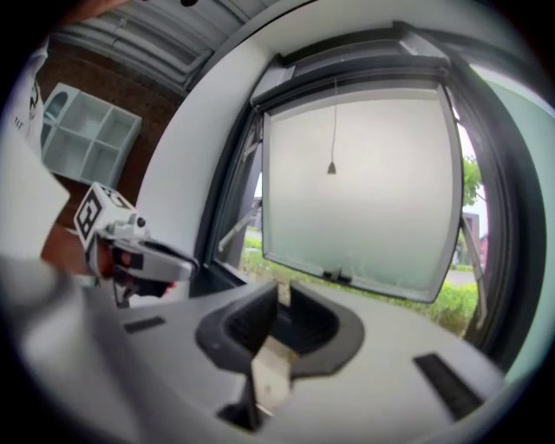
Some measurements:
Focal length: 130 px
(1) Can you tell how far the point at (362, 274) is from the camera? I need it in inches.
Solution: Looks like 17.4 in.
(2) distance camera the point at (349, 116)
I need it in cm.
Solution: Depth: 39.7 cm.
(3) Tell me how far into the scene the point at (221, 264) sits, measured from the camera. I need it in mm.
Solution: Roughly 435 mm from the viewpoint.
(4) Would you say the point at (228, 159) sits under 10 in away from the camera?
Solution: nope
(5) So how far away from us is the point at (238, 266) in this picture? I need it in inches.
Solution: Roughly 27.3 in.
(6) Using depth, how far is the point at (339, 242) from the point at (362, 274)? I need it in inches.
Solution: Just about 6.3 in.
